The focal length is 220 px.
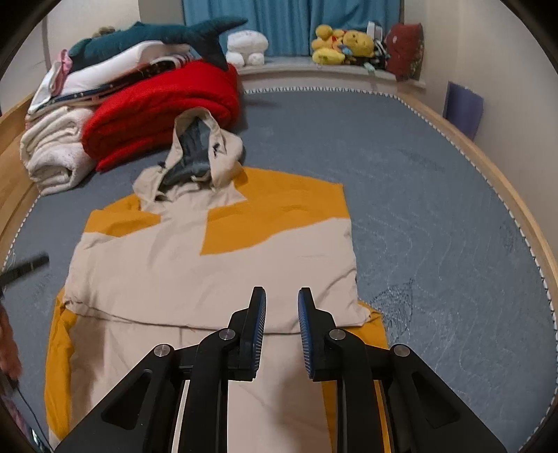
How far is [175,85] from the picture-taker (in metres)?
0.44

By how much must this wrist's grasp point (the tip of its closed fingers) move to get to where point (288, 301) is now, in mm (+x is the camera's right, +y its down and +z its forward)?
(10, 48, 140)

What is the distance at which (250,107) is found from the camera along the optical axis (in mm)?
771

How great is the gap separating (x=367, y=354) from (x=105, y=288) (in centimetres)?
40.8

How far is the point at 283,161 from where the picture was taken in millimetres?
491

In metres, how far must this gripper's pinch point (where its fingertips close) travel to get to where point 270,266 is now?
0.17

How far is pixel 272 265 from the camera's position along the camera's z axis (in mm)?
301

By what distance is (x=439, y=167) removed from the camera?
1.538ft

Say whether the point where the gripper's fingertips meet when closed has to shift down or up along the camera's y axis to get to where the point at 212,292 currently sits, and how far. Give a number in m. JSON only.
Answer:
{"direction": "down", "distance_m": 0.042}

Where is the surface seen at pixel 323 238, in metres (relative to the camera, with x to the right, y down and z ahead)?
(0.063, 0.003, 0.309)

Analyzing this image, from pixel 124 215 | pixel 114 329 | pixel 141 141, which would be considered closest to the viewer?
pixel 114 329

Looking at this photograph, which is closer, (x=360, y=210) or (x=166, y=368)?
(x=166, y=368)

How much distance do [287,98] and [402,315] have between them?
0.92 metres

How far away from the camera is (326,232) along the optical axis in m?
0.31

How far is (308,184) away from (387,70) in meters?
1.06

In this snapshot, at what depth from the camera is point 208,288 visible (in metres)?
0.29

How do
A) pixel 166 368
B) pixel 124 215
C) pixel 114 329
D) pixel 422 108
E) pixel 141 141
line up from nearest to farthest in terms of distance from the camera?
pixel 166 368 < pixel 114 329 < pixel 124 215 < pixel 141 141 < pixel 422 108

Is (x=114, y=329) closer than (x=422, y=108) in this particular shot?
Yes

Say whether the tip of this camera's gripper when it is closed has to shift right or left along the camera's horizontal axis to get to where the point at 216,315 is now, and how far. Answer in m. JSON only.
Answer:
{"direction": "left", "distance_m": 0.085}

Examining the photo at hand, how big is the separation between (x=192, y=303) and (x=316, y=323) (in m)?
0.24

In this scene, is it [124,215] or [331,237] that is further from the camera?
[124,215]

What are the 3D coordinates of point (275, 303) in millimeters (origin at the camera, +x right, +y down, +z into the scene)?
(-5, 87, 269)

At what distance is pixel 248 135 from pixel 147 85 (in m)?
0.37

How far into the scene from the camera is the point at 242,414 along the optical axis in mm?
182

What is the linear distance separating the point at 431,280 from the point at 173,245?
43.0 centimetres

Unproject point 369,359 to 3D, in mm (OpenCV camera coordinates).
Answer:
(34, 47, 67)

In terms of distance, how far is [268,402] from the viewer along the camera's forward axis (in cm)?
19.2
